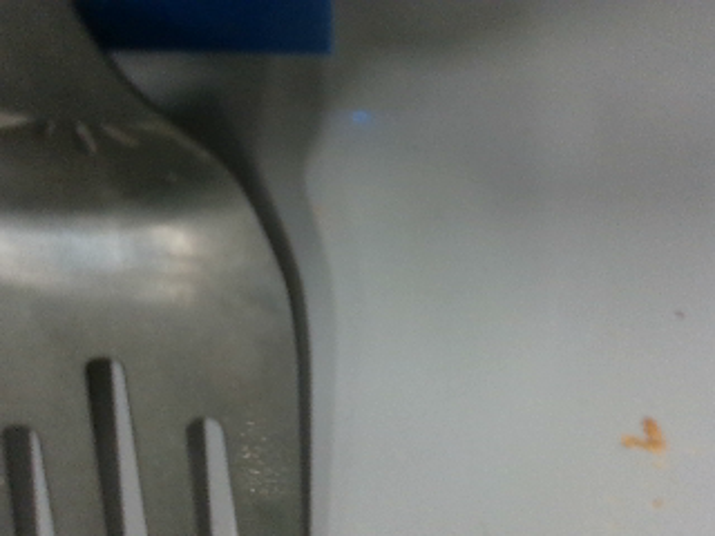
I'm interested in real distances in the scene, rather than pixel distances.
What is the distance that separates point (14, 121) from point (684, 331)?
7.7cm

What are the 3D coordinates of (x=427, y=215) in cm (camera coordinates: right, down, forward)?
(0.7, -0.6, 7.7)

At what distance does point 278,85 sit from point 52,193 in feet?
0.083

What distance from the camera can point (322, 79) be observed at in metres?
0.072

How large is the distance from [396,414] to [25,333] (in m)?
0.043

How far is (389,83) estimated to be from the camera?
73 millimetres

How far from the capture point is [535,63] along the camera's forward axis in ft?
0.239

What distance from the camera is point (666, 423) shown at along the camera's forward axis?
3.39 inches

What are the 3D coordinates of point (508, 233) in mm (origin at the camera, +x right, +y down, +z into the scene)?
(16, -4, 78)

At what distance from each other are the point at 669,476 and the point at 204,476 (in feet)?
0.192

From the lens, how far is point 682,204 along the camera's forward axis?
0.256 ft

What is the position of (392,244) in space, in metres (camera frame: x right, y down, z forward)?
(0.003, -0.002, 0.078)

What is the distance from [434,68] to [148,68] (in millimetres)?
30

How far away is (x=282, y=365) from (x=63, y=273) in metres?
0.025

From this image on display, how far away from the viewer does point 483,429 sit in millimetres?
85

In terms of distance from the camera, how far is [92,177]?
0.227ft

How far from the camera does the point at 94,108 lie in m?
0.066

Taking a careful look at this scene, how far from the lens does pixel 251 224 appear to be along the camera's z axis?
7.3 cm
